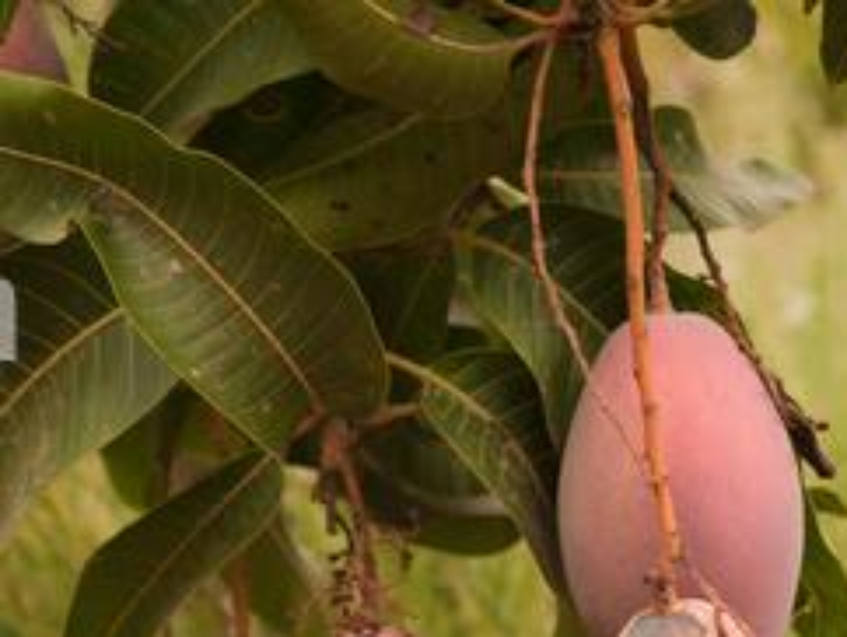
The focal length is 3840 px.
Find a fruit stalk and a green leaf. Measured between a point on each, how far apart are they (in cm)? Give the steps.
Fruit stalk: at (642, 309), depth ≈ 118.2 cm
Green leaf: at (407, 162), depth ≈ 133.6 cm
Offset in the image plane ≈ 10.5 cm
Depth offset = 133.6 − 118.2 = 15.4 cm
Total distance = √(offset in the image plane² + depth offset²) = √(10.5² + 15.4²) = 18.6 cm
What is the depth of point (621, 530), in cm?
122.3
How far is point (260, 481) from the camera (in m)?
1.358
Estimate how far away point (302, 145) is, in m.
1.360
